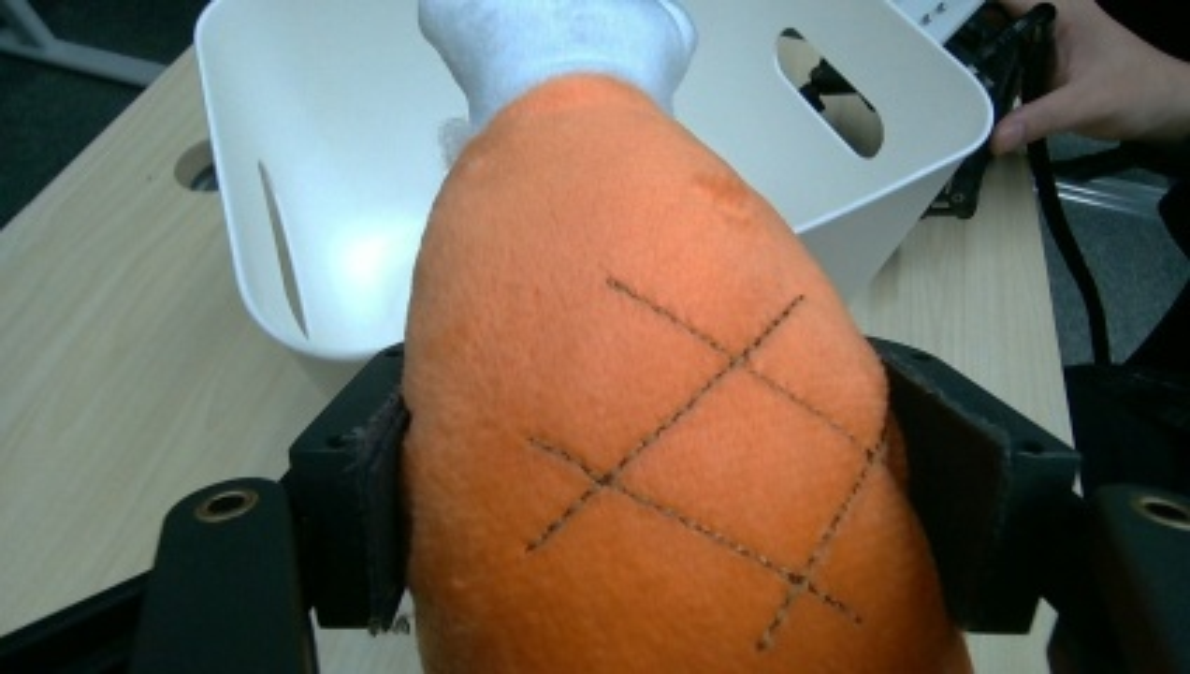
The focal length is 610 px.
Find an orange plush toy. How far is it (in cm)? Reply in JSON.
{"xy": [666, 526], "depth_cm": 6.4}
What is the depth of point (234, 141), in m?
0.20
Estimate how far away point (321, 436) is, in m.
0.07
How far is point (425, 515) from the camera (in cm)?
7.0
